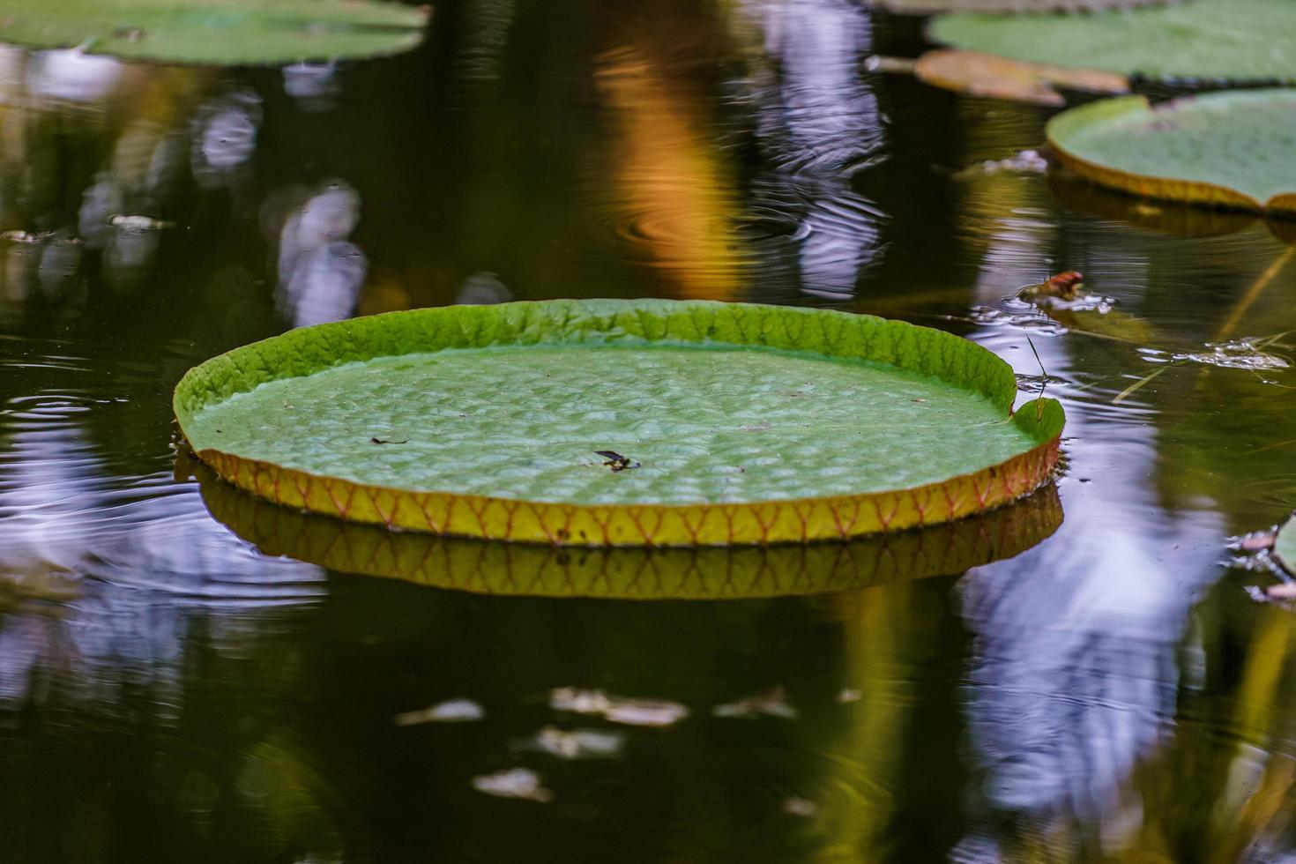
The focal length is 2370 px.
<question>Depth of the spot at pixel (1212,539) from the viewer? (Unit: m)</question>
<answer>approx. 2.97 meters</answer>
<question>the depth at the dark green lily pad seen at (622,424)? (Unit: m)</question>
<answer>approx. 3.15 meters</answer>
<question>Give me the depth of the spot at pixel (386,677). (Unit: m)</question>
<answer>approx. 2.63 meters</answer>
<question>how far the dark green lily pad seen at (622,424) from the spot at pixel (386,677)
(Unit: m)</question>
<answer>approx. 0.65 meters</answer>
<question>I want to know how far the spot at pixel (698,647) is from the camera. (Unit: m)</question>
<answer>approx. 2.71 meters</answer>
